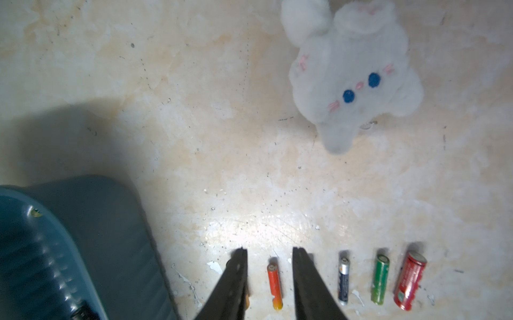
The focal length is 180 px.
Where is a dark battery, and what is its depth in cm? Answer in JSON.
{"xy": [344, 261], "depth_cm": 16.2}
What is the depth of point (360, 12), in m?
0.097
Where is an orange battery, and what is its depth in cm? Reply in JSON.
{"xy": [273, 267], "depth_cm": 17.4}
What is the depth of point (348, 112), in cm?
11.0
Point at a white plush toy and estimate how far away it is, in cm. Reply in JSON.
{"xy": [353, 78], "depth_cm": 10.3}
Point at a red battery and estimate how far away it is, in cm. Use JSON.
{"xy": [415, 262], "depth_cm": 15.0}
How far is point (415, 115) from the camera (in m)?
0.139
